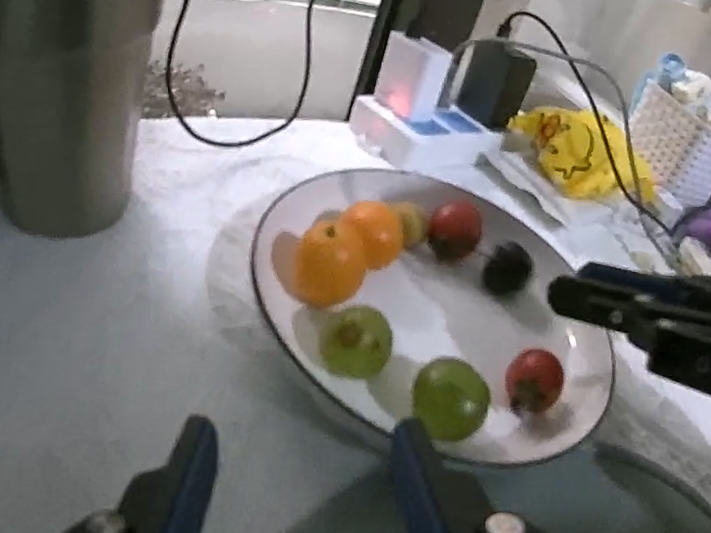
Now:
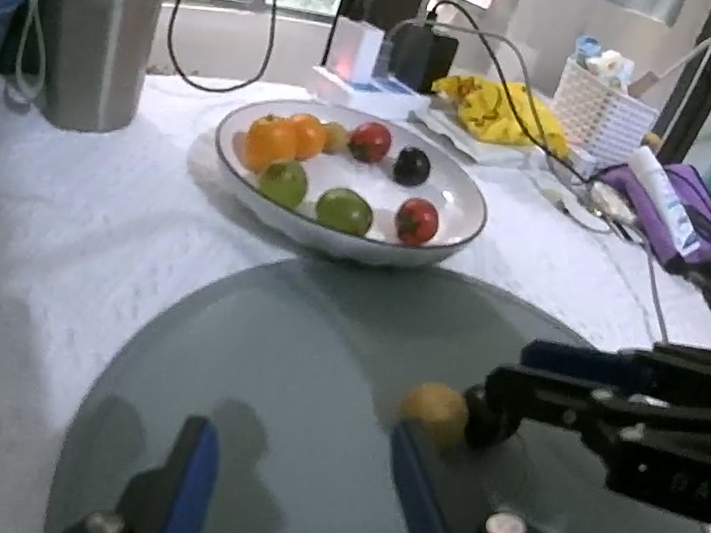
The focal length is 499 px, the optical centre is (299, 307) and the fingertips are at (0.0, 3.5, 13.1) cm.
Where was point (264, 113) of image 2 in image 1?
[318, 208]
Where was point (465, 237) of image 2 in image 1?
[600, 413]
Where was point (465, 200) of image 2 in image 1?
[590, 342]
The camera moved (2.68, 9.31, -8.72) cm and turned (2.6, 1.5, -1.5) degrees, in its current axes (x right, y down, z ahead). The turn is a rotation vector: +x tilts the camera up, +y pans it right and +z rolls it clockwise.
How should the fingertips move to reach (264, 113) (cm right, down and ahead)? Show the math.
In image 1: (318, 208)
Lens distortion: too large to triangulate
Depth by eye ≈ 33.3 cm
Right of the camera ≈ -2.5 cm
Down from the camera ≈ -13.7 cm
Offset = (right, down, depth) - fingertips = (-2.5, -13.7, 33.3) - (0.0, 3.5, 13.1) = (-2.5, -17.2, 20.2) cm
Would closing now pinch that exact spot? no
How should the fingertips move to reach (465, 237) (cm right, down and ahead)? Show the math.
In image 1: (600, 413)
Lens distortion: large, but it has little effect on this depth
Corrected for the turn = (600, 413) rotated by (-2.6, -1.5, 1.5) degrees = (582, 443)
Parallax in y = 443 - 237 = 206 px
Pixels from centre = 443 - 307 = 136 px
Depth = (focal length × move down - pixels from centre × move ahead) / parallax = (499 × 9.31 - 136 × (-8.72)) / 206 = (4645.69 - (-1185.92)) / 206 = 5831.61 / 206 = 28.3 cm
Right of the camera ≈ 9.9 cm
Down from the camera ≈ -4.2 cm
Offset = (right, down, depth) - fingertips = (9.9, -4.2, 28.3) - (0.0, 3.5, 13.1) = (9.9, -7.7, 15.2) cm
Would closing now pinch that exact spot? no
